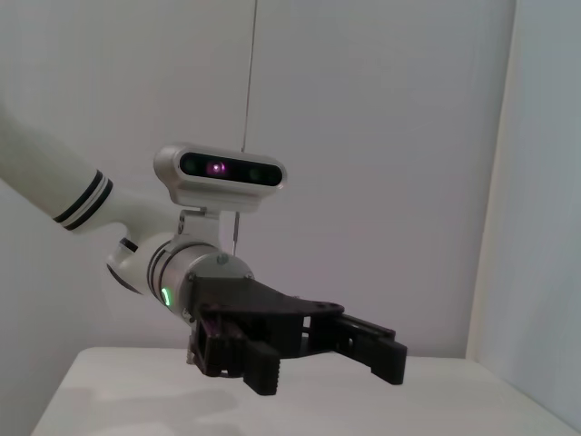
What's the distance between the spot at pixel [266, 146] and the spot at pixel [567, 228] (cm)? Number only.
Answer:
40.1
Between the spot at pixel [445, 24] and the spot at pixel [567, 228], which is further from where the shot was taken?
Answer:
spot at pixel [445, 24]
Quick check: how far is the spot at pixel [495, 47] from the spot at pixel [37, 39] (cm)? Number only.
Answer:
63.1
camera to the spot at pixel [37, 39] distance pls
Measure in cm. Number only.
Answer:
69.9
